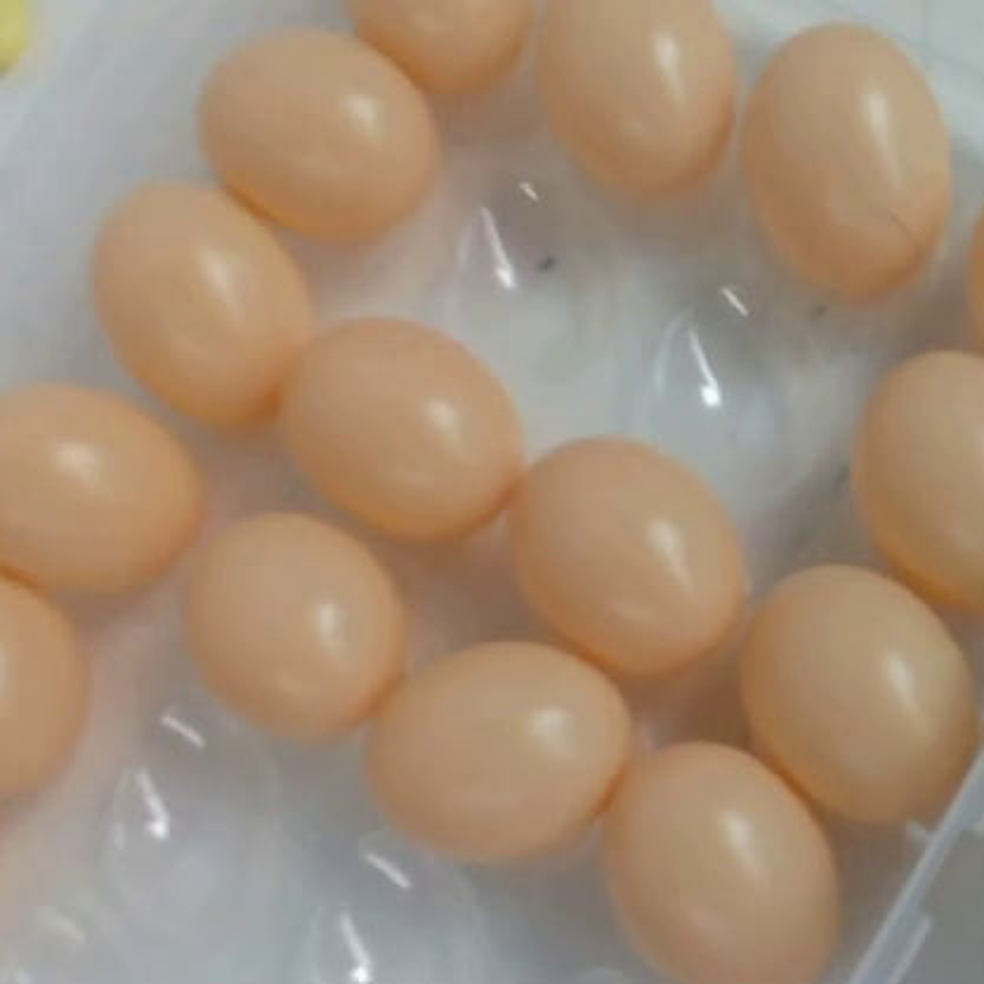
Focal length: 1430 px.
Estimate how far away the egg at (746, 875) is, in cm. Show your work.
Physical size ≈ 4.3 cm
Endpoints: (605, 875), (836, 875)
Apparent size = 836 - 605 = 231 px
Distance = focal length · physical size / apparent size = 1430 · 4.3 / 231 = 26.6 cm
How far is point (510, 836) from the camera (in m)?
0.27
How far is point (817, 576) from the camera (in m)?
0.28
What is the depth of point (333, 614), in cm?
28.3
